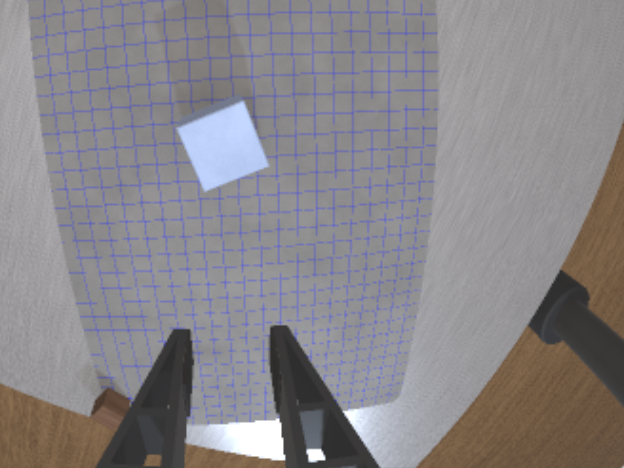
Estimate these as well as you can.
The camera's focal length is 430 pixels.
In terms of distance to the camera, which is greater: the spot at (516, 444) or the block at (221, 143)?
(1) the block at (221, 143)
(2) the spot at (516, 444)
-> 2
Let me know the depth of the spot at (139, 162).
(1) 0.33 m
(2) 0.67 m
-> 1
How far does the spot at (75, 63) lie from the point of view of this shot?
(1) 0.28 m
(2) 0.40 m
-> 1
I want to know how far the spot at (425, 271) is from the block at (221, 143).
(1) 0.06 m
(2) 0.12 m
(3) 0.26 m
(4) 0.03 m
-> 3
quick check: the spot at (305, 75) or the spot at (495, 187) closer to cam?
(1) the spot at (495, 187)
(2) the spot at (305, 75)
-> 2
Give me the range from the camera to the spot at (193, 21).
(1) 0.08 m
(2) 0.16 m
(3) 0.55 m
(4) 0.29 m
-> 4
